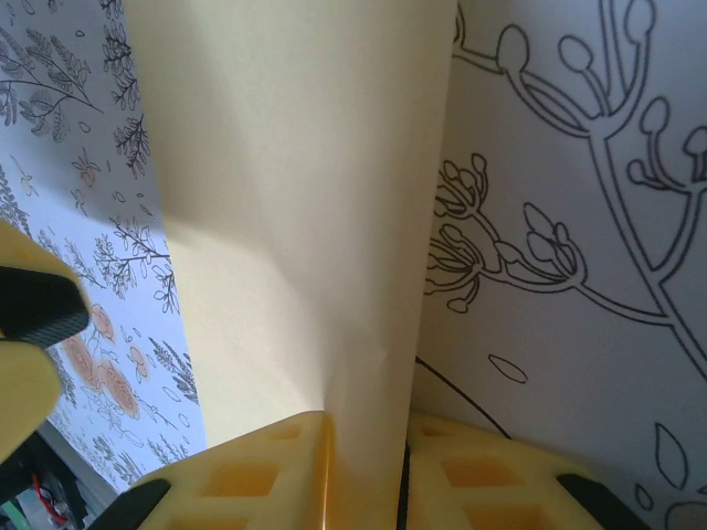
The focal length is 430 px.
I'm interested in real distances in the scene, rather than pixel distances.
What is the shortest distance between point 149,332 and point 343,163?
0.379 feet

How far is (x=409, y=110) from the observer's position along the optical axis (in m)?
0.065

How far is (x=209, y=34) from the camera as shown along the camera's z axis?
8.6cm

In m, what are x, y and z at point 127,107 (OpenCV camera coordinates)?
(-0.061, -0.042, 0.113)

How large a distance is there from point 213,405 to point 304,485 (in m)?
0.091

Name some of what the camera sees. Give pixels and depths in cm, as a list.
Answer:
- paper [298,199]: 8.5 cm

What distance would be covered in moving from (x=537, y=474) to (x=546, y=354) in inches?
0.69

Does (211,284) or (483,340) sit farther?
(211,284)

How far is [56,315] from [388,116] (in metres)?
0.088

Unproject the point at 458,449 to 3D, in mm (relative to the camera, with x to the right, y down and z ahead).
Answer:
(17, 31, 71)

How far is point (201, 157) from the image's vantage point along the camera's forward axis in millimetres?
101

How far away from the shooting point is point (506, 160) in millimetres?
60

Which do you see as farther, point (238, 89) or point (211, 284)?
point (211, 284)

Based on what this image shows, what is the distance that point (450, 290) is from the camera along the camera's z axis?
73mm

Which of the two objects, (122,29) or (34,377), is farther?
(122,29)

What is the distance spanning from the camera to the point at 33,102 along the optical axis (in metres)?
0.147

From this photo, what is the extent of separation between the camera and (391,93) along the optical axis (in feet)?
0.216

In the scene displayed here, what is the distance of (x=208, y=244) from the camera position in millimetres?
112
